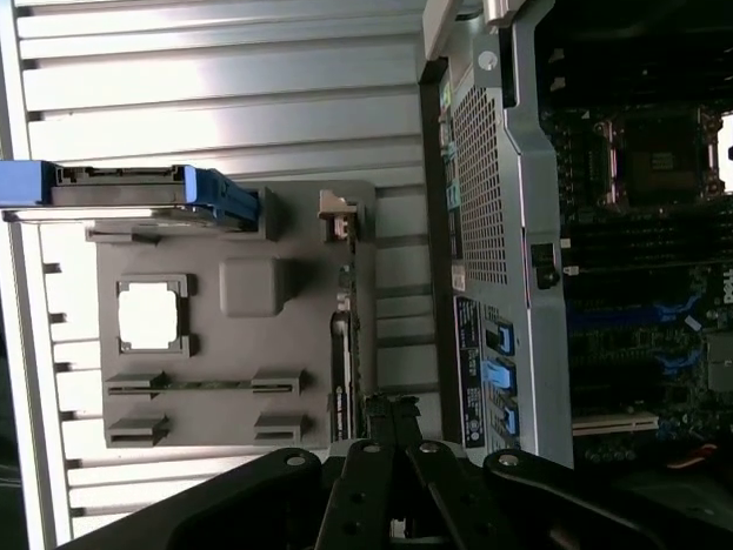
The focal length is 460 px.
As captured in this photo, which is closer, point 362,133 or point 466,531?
point 466,531

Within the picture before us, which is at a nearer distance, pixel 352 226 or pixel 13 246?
pixel 352 226

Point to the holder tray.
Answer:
(225, 434)

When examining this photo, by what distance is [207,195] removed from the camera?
8.31 inches

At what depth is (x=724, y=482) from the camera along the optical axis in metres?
0.305

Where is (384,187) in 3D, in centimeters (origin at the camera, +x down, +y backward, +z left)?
(-6.9, -36.7, -1.4)

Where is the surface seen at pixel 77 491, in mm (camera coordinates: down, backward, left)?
(178, -373, 238)

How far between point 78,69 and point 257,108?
14.6 cm

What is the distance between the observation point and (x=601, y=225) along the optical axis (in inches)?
13.78

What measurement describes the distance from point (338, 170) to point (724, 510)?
1.166ft

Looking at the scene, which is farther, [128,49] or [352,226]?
[128,49]

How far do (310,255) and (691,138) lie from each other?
0.304 meters

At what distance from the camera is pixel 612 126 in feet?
1.137

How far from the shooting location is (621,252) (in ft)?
1.151

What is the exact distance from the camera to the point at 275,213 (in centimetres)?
35.2

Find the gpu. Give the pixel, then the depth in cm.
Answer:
[342, 343], 29.1 cm

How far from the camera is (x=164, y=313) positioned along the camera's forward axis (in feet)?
1.135

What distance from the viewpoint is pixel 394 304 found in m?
0.371

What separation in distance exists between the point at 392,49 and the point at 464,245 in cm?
17.0
